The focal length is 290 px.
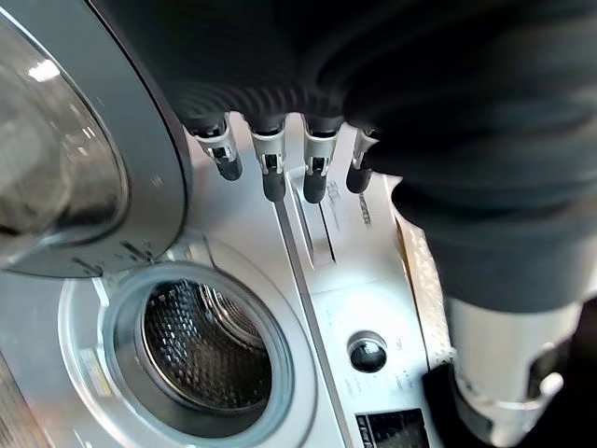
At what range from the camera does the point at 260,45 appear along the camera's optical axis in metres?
0.063

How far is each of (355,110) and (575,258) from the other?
0.207ft

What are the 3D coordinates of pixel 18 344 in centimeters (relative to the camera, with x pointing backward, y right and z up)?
(-54.7, -54.3, -19.6)

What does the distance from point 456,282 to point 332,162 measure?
292mm

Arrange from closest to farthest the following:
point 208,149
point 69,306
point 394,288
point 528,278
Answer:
point 528,278 < point 208,149 < point 394,288 < point 69,306

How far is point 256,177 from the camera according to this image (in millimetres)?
384

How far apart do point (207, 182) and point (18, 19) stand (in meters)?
0.223

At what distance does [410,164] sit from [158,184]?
0.333 m

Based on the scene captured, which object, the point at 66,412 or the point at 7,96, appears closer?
the point at 7,96

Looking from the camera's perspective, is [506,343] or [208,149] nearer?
[506,343]

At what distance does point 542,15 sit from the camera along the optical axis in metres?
0.045

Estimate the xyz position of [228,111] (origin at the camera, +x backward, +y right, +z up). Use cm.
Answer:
(-8.8, -2.3, 3.9)

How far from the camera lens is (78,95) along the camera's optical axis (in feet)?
0.848

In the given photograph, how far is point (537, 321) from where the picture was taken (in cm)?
8.3

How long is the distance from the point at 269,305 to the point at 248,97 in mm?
375

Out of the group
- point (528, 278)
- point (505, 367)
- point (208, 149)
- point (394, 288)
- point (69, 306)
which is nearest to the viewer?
point (528, 278)

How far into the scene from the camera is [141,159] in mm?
309

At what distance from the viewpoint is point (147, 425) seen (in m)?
0.546

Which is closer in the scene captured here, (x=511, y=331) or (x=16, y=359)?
(x=511, y=331)

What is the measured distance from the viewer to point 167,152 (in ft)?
0.994

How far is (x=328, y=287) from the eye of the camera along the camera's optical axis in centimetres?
39.7

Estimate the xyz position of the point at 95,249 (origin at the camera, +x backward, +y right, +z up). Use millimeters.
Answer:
(-406, -290, -12)

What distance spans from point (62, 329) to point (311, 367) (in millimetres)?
435
